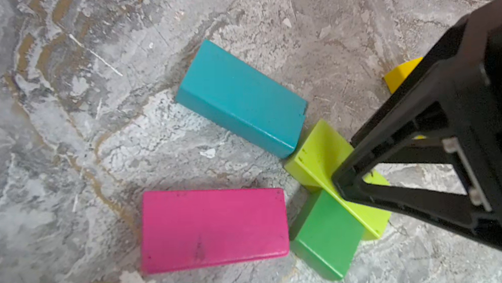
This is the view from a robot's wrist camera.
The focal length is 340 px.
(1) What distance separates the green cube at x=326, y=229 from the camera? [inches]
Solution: 6.3
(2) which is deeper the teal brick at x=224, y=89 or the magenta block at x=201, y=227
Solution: teal brick
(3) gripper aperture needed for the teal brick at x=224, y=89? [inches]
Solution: 1.2
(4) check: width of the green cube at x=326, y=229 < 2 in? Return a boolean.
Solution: true
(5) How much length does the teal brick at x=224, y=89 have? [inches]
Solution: 2.3
